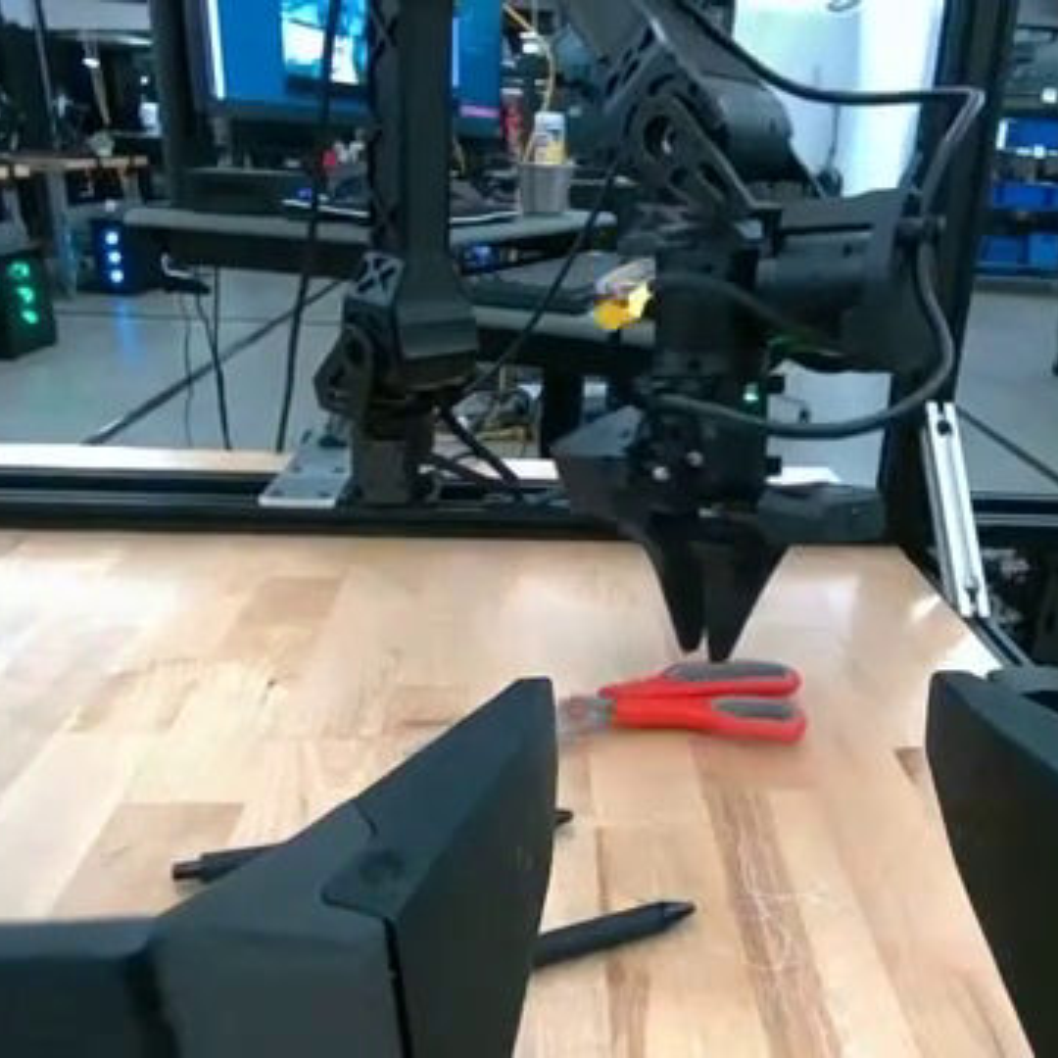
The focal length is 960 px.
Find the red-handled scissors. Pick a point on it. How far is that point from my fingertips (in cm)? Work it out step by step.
Where the fingertips would meet: pixel (736, 705), depth ~ 11.0 cm
Red-handled scissors: pixel (721, 700), depth ~ 45.4 cm
Ahead = object depth - fingertip depth = 45.4 - 11.0 = 34.4 cm
Right of the fingertips ~ 2.5 cm
Down from the fingertips ~ 5.8 cm
Distance = sqrt(ahead**2 + right**2 + down**2) = sqrt(34.4**2 + 2.5**2 + 5.8**2) = 35.0 cm
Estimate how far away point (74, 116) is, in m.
4.762
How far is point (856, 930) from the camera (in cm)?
33.5
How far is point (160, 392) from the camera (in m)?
3.839
